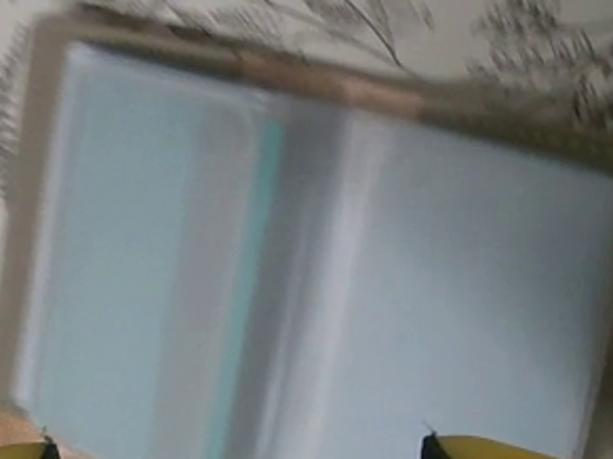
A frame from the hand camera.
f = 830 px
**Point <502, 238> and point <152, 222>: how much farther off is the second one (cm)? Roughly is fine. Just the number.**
4

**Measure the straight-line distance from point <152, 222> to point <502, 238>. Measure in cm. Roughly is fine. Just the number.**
8

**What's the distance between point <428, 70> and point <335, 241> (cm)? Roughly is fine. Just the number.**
4

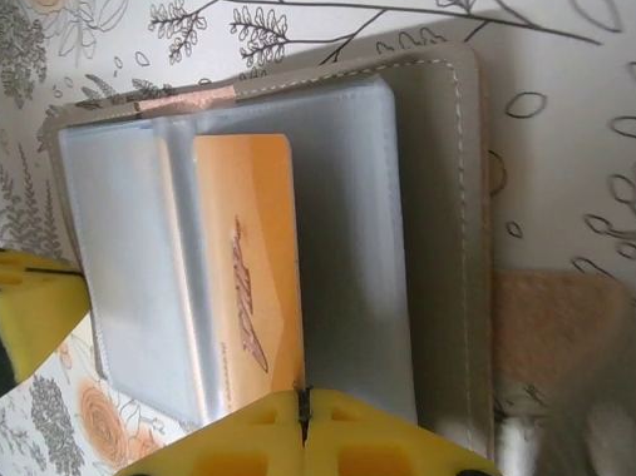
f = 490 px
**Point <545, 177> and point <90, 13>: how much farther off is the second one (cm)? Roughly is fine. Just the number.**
7

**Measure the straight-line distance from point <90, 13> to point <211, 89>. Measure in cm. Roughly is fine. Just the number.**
6

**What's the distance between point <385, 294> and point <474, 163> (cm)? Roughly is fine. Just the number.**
3

